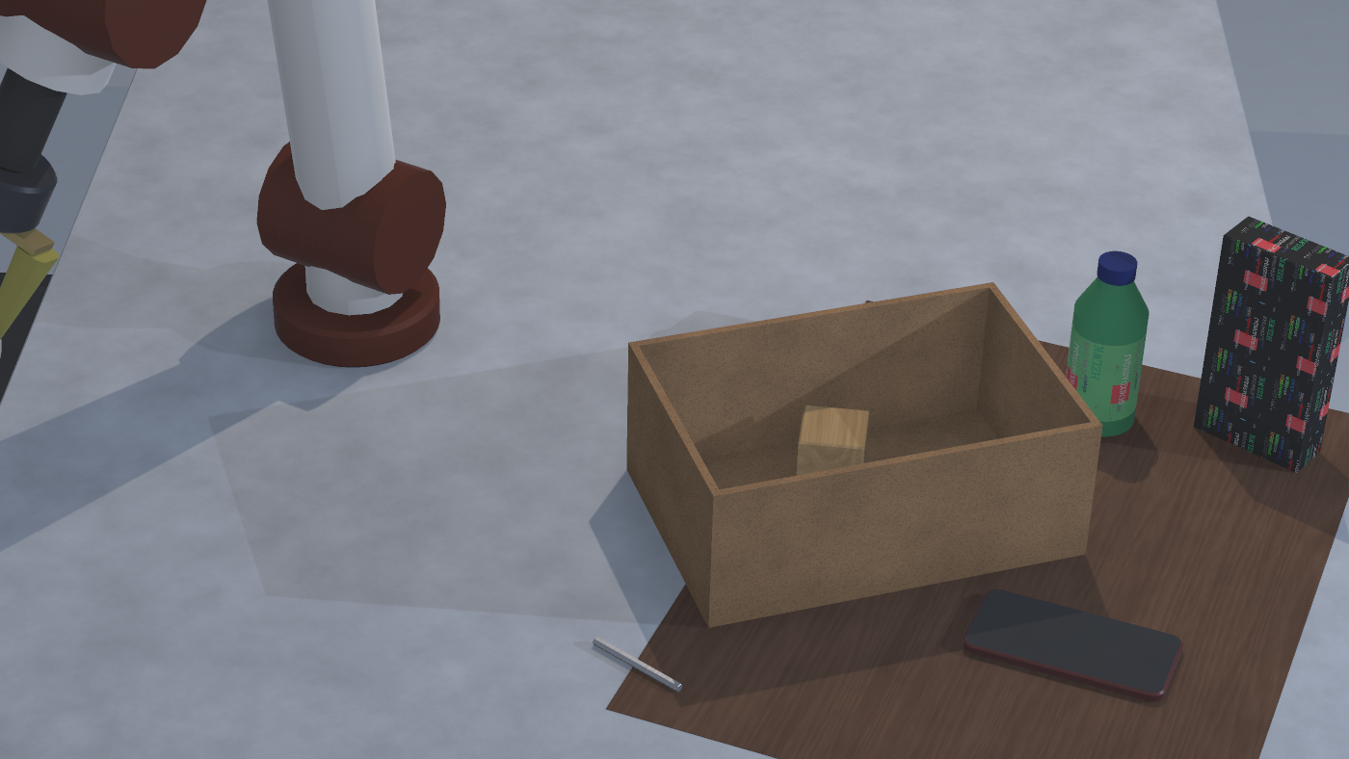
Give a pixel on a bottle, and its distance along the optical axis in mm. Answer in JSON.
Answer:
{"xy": [1109, 343], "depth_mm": 2209}

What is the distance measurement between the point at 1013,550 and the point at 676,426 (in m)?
0.273

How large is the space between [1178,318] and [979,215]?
224 mm

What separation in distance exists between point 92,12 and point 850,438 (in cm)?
71.8

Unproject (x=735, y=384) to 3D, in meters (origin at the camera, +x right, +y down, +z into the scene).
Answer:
(0.047, 0.004, 2.190)

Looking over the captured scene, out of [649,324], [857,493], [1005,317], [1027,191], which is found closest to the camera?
[857,493]

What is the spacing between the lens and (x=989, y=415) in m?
2.260

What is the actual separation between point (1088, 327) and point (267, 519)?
65.1cm

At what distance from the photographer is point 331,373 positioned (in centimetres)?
231.1

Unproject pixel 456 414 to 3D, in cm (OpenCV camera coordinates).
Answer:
(-17.5, 2.8, 226.7)

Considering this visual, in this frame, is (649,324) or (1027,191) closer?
(649,324)

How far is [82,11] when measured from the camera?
170.5 centimetres

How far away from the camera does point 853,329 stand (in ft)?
7.205

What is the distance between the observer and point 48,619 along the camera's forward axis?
2048mm

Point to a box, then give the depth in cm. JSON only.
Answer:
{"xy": [1273, 343], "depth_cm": 218.4}

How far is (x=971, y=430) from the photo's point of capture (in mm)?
2259

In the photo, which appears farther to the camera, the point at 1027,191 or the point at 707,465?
the point at 1027,191

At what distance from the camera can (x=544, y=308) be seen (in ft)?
7.858

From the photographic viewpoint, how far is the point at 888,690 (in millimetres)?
2004
